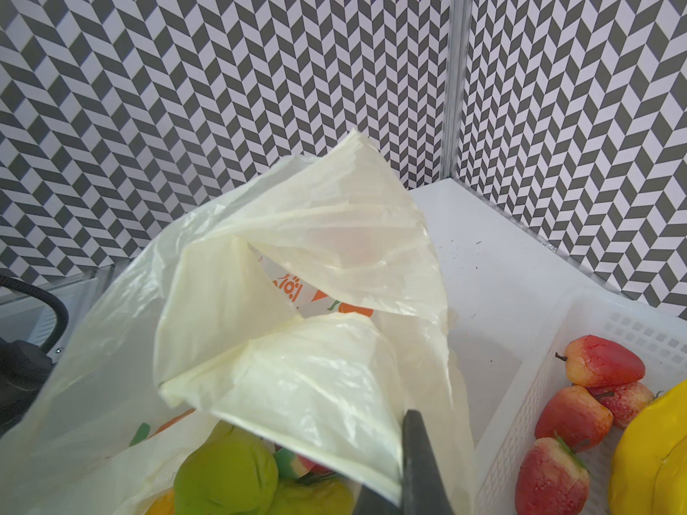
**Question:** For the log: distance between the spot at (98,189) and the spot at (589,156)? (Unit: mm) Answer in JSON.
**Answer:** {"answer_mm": 831}

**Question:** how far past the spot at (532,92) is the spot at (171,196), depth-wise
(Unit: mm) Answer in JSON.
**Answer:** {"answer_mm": 152}

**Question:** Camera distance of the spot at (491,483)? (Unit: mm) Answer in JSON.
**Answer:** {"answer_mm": 205}

